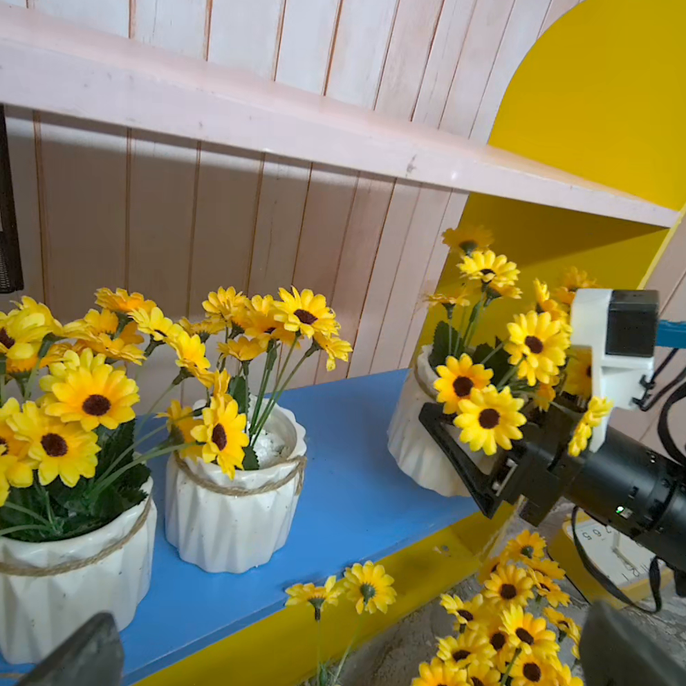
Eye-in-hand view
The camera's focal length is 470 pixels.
> Looking at a transparency of this image from its reverse side, is the sunflower pot at (226, 517) to the right or left?
A) left
B) right
B)
> Would cropping away the left half of the photo leave the sunflower pot at (226, 517) in it?
A) yes
B) no
B)
